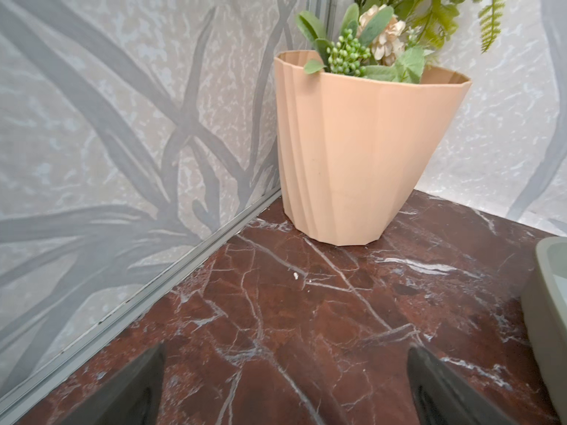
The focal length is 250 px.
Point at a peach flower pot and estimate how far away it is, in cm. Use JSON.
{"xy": [353, 153], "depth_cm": 22.7}
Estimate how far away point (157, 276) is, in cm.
32.5
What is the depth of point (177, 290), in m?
0.254
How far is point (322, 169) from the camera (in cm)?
24.8
